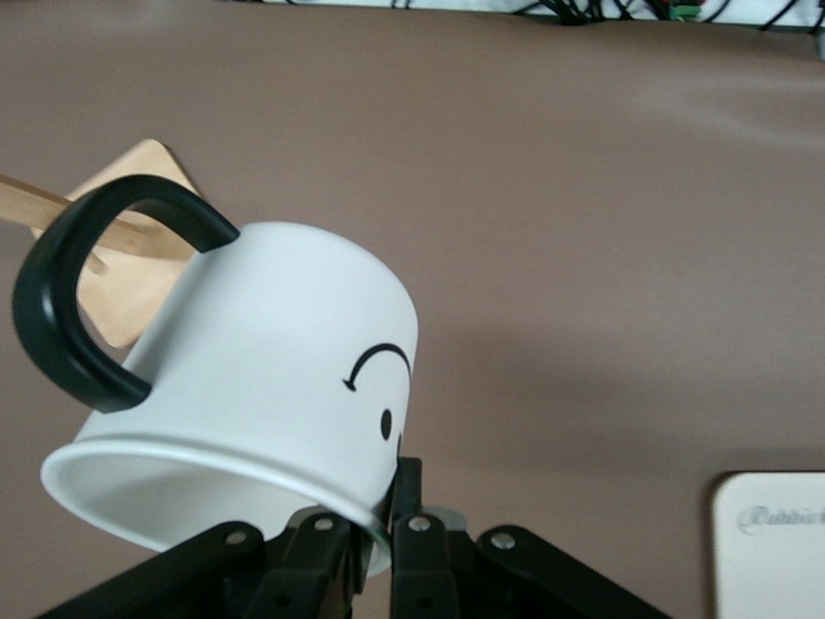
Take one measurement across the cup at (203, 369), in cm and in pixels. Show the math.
Real span ≈ 9.8 cm
Opposite edges: (24, 347), (408, 395)
Apparent span = √((408 - 24)² + (395 - 347)²) = 387 px
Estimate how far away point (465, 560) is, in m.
0.112
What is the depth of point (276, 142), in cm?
51.9
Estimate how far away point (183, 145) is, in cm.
52.1
